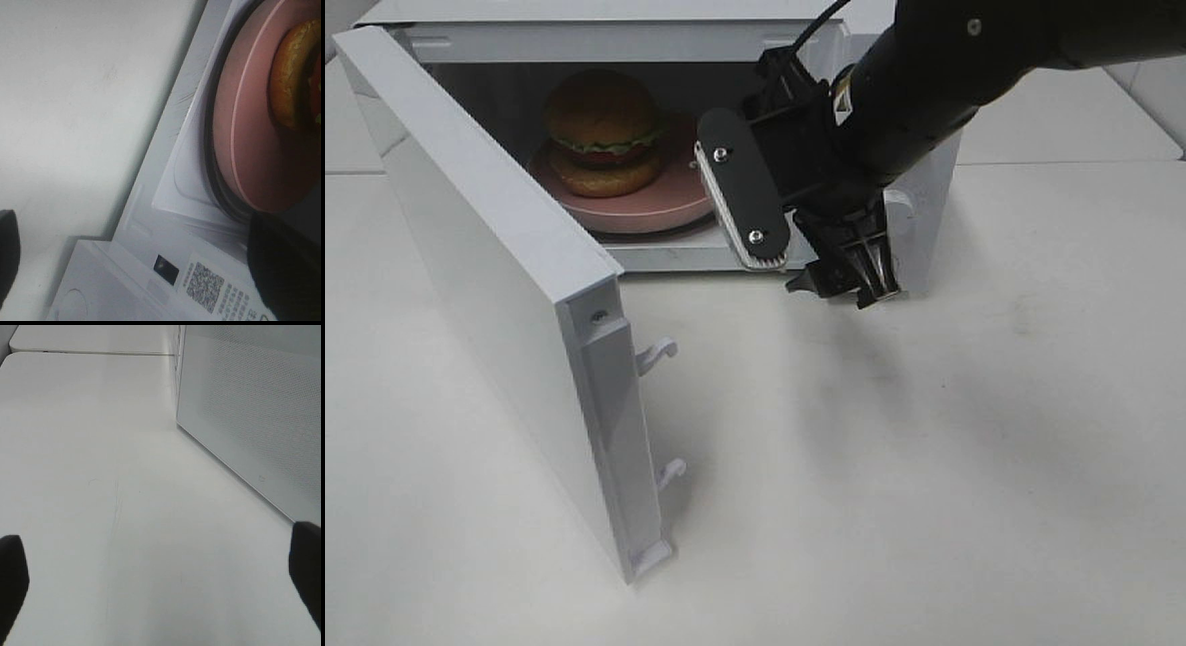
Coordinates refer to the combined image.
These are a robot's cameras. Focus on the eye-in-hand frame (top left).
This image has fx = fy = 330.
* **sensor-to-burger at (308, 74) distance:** 11.9 inches
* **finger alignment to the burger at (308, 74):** 6.3 inches to the right and 1.0 inches up
